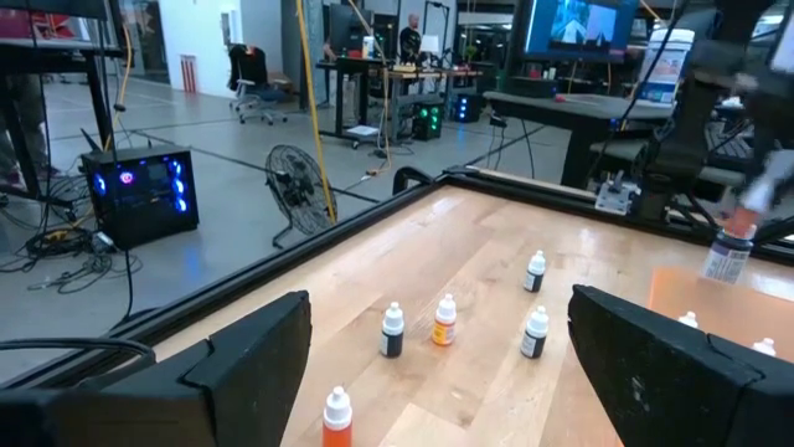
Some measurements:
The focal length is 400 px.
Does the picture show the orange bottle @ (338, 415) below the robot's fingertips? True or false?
True
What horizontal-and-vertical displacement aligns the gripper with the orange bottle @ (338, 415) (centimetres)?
Left 5.0 centimeters, down 14.2 centimeters
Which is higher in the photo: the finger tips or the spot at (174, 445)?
The finger tips
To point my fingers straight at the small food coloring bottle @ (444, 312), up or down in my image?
Down
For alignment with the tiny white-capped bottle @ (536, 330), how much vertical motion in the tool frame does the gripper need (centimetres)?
Down 15.1 centimeters
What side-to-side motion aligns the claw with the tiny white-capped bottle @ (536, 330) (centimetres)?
Right 11.0 centimeters
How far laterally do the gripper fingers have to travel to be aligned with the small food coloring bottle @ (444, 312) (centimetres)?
Right 2.9 centimeters
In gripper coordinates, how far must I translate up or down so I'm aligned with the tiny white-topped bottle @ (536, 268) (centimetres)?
Down 14.5 centimeters
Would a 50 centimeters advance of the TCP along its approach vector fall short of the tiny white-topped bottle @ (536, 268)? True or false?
False
